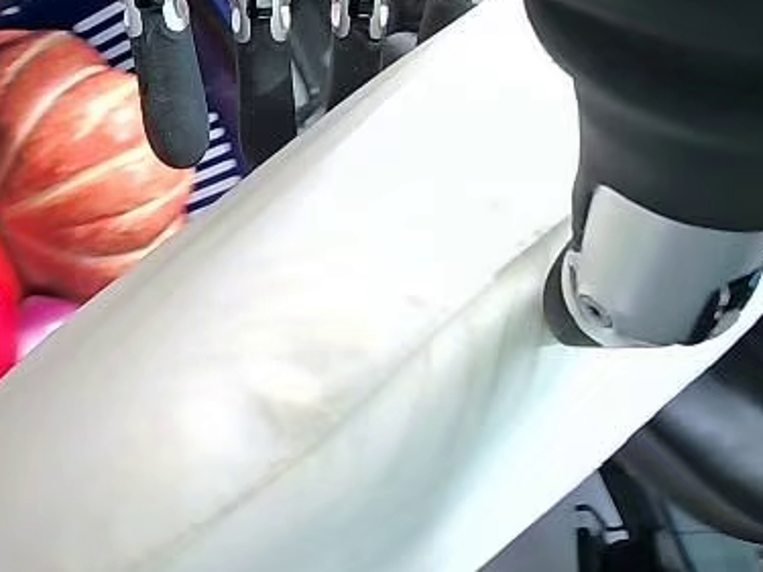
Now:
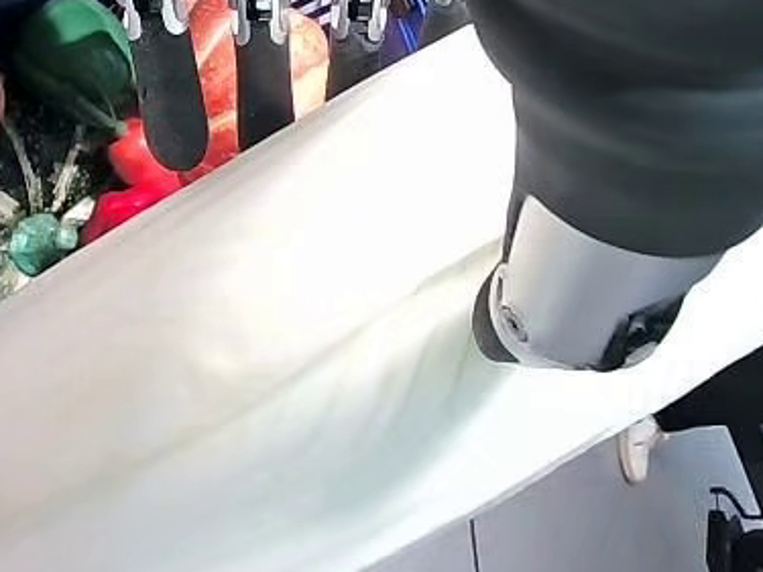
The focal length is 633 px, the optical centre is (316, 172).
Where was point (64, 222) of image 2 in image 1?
out of view
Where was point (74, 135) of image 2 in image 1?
out of view
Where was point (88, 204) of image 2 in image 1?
out of view
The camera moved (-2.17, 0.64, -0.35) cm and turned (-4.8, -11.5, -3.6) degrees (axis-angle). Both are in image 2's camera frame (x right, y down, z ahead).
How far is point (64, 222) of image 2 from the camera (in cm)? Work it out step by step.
Match in image 1: out of view, so can't triangulate
Depth by eye ≈ 44.4 cm
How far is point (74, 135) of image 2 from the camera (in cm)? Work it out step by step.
Match in image 1: out of view, so can't triangulate
Depth by eye ≈ 45.3 cm
